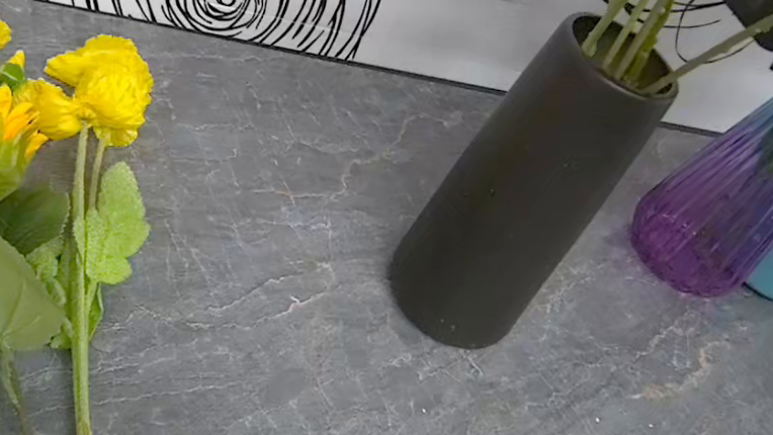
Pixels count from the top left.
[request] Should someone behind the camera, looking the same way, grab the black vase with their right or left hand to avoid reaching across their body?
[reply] right
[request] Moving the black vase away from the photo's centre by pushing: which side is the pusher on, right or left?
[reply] left
